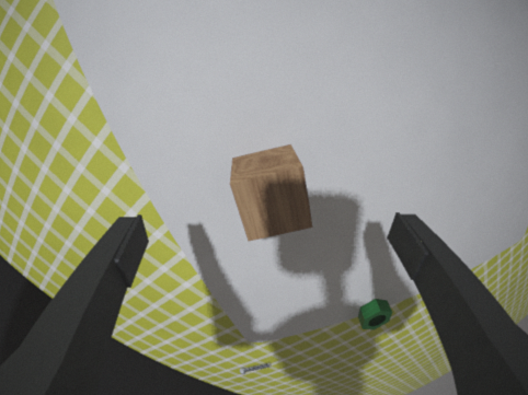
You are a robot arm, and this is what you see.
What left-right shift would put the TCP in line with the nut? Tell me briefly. About 9 cm to the right.
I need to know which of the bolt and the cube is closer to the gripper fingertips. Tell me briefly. The nearer one: the cube.
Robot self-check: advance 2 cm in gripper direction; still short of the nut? Yes.
